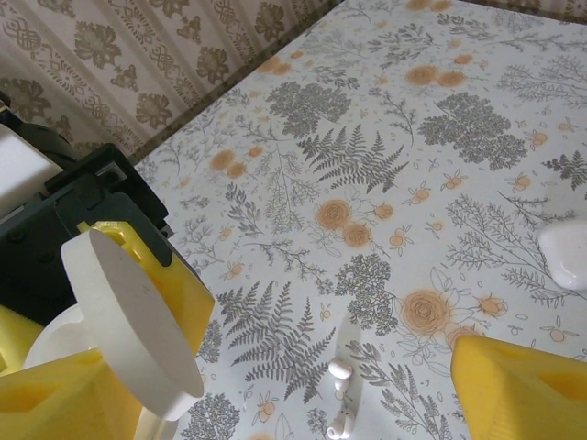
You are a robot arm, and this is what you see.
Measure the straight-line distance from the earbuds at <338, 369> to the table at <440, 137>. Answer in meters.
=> Approximately 0.282 m
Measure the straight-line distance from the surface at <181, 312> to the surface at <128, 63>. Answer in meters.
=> Approximately 0.612 m
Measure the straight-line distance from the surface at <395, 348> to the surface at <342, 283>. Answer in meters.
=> Approximately 0.081 m
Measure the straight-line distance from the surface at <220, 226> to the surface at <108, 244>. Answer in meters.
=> Approximately 0.365 m
